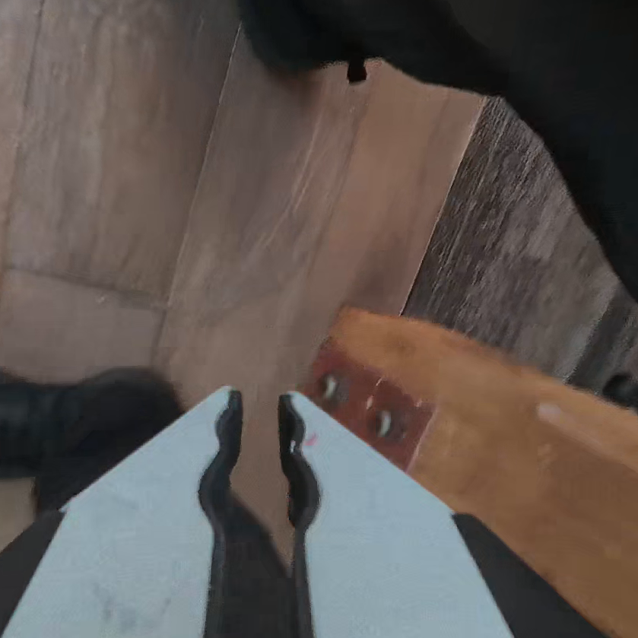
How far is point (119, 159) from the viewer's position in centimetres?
59.5

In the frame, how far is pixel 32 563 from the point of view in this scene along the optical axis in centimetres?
7.7

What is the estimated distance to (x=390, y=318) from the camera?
83.3 centimetres

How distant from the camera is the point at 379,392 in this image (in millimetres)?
711

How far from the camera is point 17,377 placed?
23.02 inches

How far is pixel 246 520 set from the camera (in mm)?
358

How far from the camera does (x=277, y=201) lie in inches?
27.75

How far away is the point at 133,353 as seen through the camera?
65.3 cm

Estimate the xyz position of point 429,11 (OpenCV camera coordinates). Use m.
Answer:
(0.051, -0.145, 0.353)

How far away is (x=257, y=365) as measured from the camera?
752 millimetres
